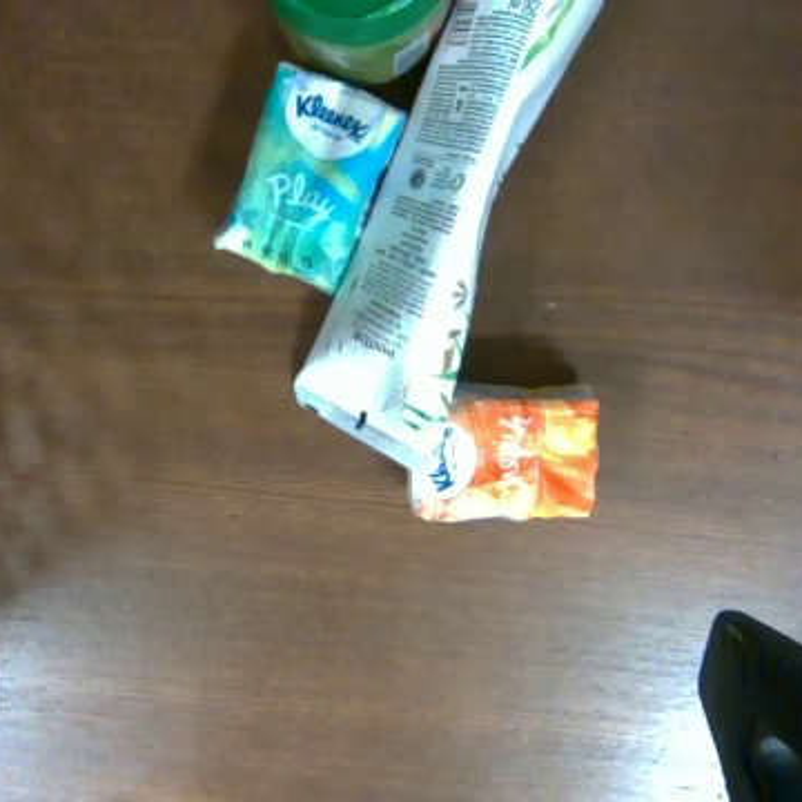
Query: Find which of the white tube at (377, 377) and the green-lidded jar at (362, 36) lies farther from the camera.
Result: The farther one is the white tube.
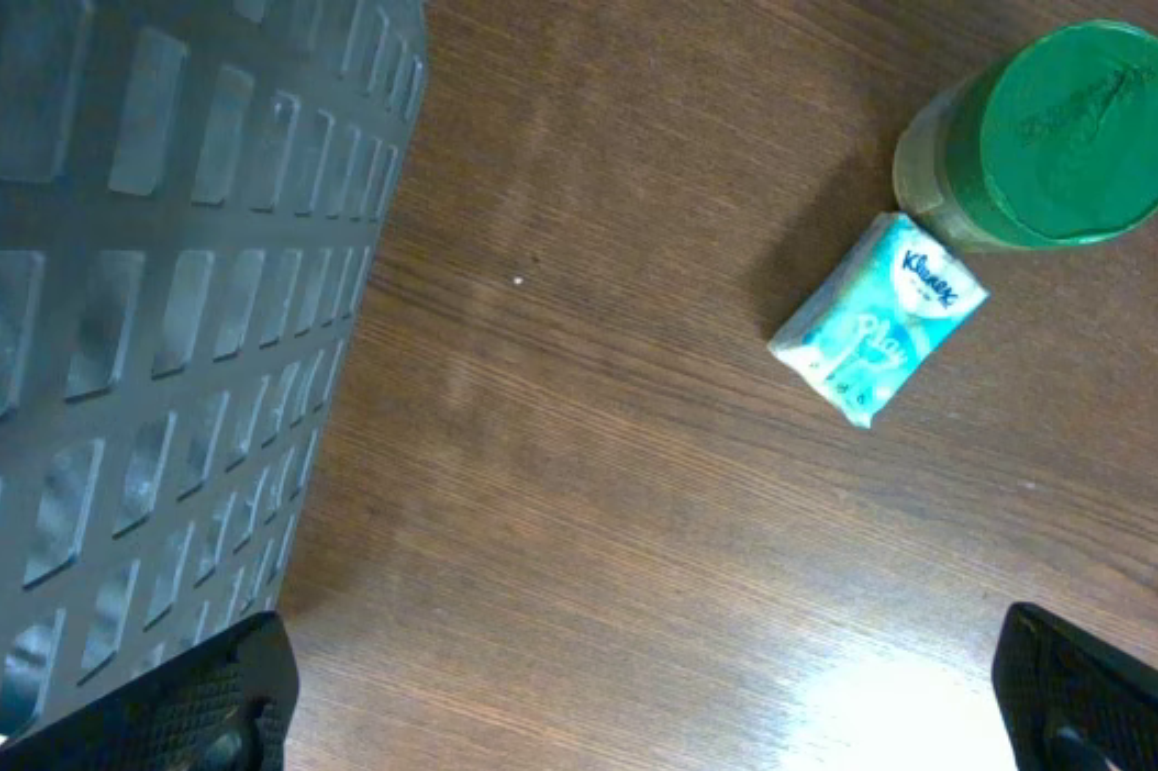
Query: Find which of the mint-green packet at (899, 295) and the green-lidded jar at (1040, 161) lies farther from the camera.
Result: The farther one is the mint-green packet.
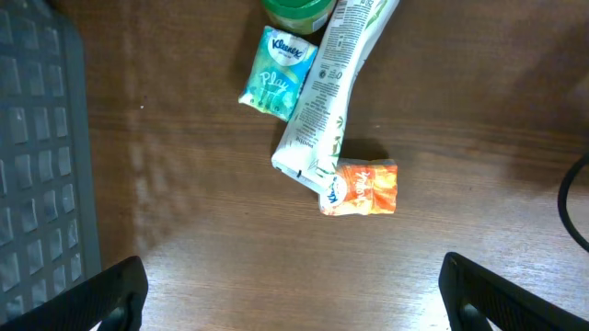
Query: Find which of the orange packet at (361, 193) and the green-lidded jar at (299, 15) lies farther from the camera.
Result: The farther one is the orange packet.
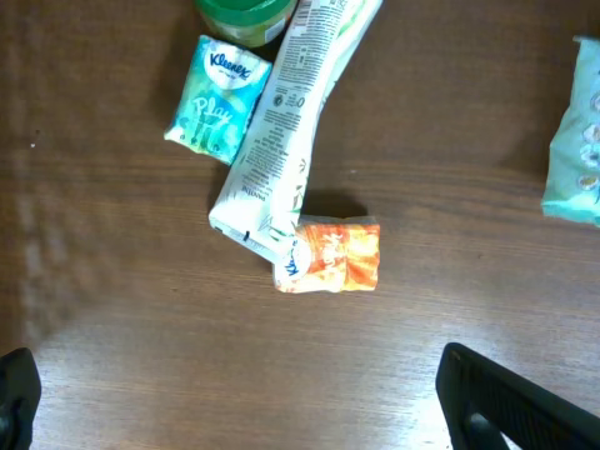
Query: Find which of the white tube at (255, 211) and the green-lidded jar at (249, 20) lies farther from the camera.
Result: The farther one is the white tube.
